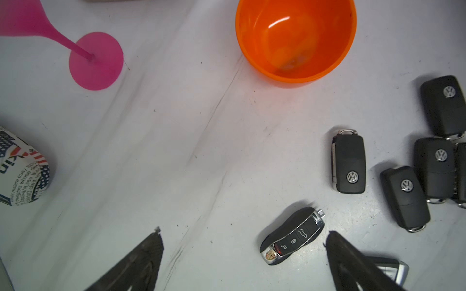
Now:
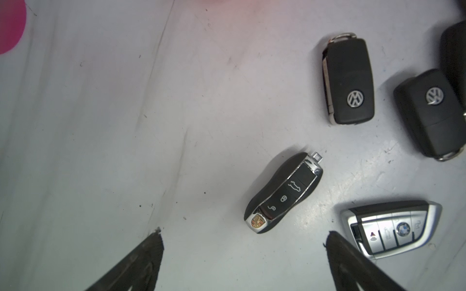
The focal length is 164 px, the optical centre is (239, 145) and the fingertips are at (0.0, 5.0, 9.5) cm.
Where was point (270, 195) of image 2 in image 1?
[283, 237]
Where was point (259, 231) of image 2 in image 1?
[270, 263]
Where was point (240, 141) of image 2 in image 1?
[265, 189]
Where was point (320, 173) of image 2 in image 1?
[322, 226]
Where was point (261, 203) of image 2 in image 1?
[275, 241]
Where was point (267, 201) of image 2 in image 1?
[281, 240]
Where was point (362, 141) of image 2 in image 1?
[355, 206]
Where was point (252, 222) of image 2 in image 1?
[266, 254]
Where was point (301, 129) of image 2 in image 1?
[311, 188]
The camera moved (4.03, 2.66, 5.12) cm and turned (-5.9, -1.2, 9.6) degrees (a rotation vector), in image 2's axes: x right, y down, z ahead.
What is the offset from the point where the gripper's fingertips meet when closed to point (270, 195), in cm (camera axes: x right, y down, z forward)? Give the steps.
Same point in image 1: (283, 237)
Lens distortion: small
Without the rotation = (283, 237) rotated by (5.9, 1.2, -9.6) degrees = (297, 208)
Shift in x = 297 - 270 = 27 px
Pixels from centre = 297 - 239 = 58 px
Depth = (focal length * move right - pixels from centre * move ahead) / shift = (164 * 4.03 - 58 * 5.12) / 27 = (660.92 - 296.96) / 27 = 363.96 / 27 = 13.5 cm
Right of the camera ~ 2.6 cm
Down from the camera ~ 3.9 cm
From the fingertips = (right, down, depth) - fingertips = (2.6, 3.9, 13.5) - (0.0, 5.0, 9.5) = (2.6, -1.1, 4.0) cm
Between the fingers? no
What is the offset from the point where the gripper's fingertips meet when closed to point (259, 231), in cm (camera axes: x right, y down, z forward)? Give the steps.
Same point in image 1: (270, 263)
Lens distortion: small
Without the rotation = (270, 263) rotated by (5.9, 1.2, -9.6) degrees = (288, 233)
Shift in x = 288 - 259 = 29 px
Pixels from centre = 288 - 239 = 49 px
Depth = (focal length * move right - pixels from centre * move ahead) / shift = (164 * 4.03 - 49 * 5.12) / 29 = (660.92 - 250.88) / 29 = 410.04 / 29 = 14.1 cm
Right of the camera ~ 1.7 cm
Down from the camera ~ 7.0 cm
From the fingertips = (right, down, depth) - fingertips = (1.7, 7.0, 14.1) - (0.0, 5.0, 9.5) = (1.7, 2.0, 4.6) cm
Between the fingers? no
